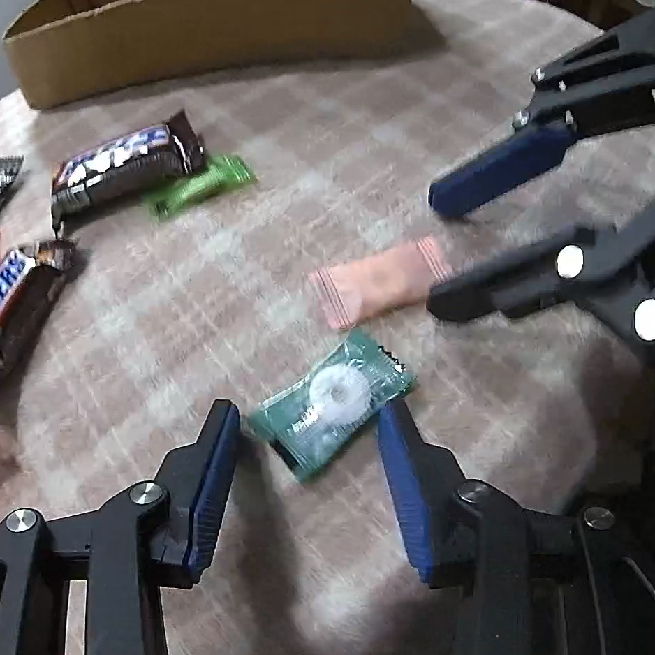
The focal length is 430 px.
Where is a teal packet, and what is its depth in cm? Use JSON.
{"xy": [307, 421], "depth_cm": 12.3}
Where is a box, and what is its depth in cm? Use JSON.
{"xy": [116, 24], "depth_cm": 18.4}
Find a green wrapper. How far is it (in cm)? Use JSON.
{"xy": [225, 172], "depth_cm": 17.6}
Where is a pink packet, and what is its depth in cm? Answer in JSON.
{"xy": [353, 292], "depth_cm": 14.5}
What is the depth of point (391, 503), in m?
0.111
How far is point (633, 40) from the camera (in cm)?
9.5
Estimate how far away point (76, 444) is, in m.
0.122
